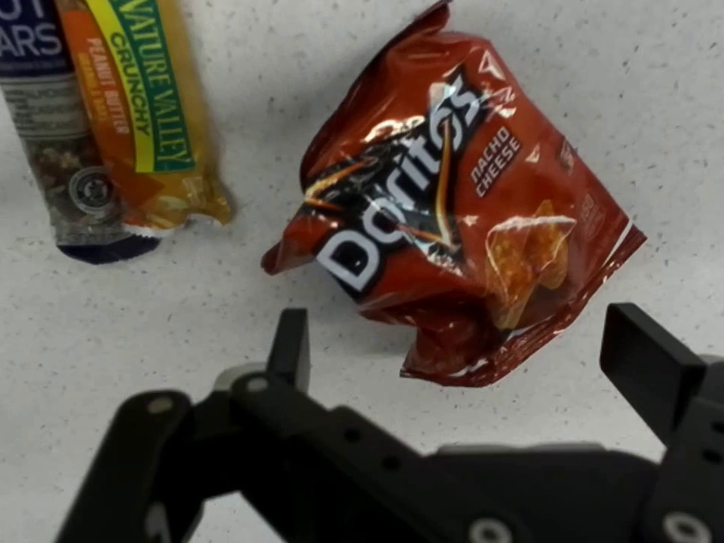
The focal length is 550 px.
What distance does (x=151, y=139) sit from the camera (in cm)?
20.5

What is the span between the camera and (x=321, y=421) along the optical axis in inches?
3.74

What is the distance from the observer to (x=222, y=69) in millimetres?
218

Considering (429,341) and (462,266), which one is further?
(429,341)

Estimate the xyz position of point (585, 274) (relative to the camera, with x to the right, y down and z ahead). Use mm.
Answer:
(95, 1, 236)

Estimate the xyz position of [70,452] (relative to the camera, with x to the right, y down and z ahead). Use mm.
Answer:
(-180, 112, 338)

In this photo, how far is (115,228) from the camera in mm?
238

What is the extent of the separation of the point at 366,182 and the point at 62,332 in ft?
0.666

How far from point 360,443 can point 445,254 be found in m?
0.114

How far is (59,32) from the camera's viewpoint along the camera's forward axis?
0.195 metres

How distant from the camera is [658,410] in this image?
0.438 feet

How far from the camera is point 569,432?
12.71 inches

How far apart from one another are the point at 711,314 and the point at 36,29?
1.052 ft

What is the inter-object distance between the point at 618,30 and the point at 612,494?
186 mm

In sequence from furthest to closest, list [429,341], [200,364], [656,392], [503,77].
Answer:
[200,364] > [429,341] > [503,77] > [656,392]

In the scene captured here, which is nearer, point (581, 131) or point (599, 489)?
point (599, 489)

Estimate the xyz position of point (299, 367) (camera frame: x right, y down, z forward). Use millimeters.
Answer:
(-15, 22, 127)

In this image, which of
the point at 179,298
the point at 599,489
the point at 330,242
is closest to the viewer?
the point at 599,489

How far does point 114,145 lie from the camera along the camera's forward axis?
0.210m

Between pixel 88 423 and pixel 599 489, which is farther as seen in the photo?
pixel 88 423

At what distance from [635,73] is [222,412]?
20.3cm

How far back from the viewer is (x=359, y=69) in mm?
218

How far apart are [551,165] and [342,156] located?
89 mm
